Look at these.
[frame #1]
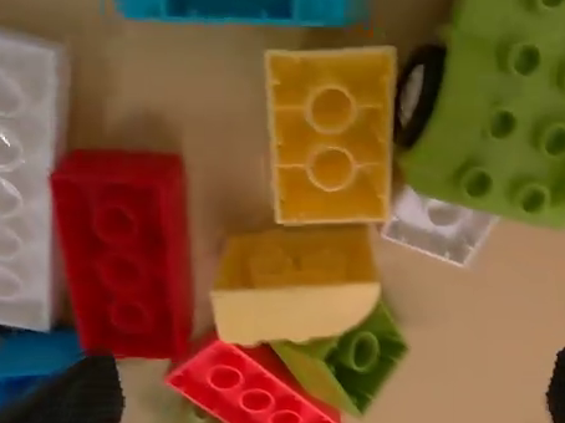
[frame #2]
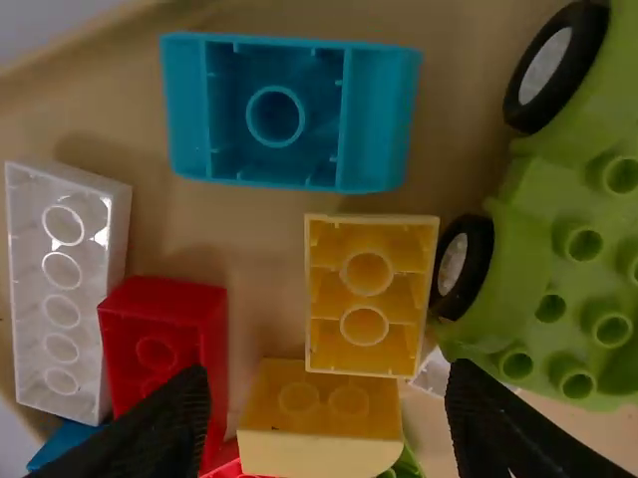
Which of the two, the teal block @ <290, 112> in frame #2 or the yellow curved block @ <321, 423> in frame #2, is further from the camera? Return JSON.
{"estimate": "yellow curved block"}
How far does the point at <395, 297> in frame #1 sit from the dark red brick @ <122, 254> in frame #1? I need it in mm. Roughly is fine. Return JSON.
{"estimate_mm": 97}
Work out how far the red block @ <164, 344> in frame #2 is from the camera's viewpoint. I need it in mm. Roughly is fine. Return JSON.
{"estimate_mm": 115}
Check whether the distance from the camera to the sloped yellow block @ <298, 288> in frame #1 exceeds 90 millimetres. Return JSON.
{"estimate": true}
